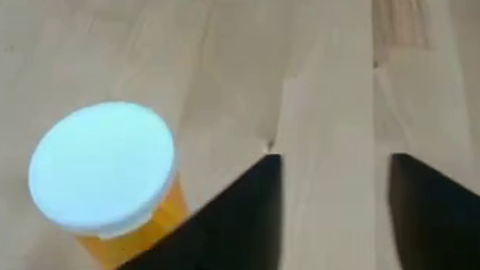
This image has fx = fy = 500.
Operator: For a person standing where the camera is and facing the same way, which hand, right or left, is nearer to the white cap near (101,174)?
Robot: Left.
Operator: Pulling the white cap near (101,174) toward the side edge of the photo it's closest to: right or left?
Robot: Left.
